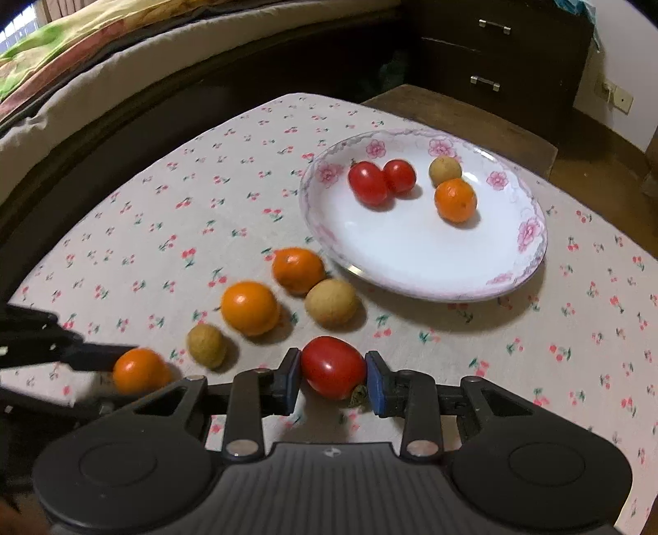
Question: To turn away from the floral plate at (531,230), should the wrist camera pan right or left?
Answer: Left

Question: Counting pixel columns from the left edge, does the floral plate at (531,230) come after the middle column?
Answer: Yes

